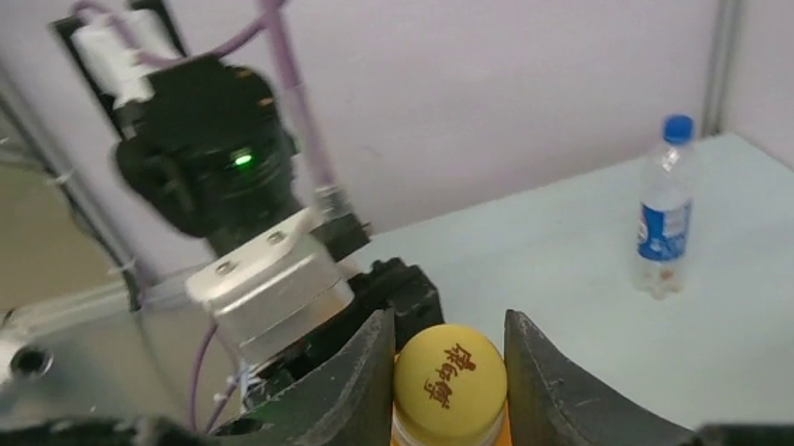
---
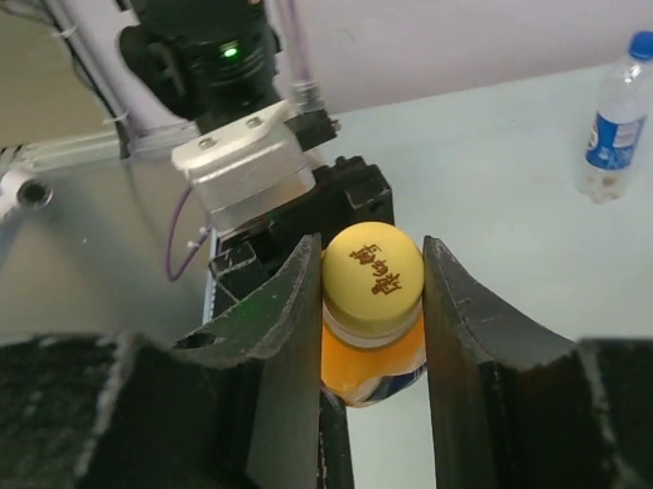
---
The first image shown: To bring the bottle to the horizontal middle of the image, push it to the left.
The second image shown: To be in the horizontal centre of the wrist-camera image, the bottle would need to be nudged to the left.
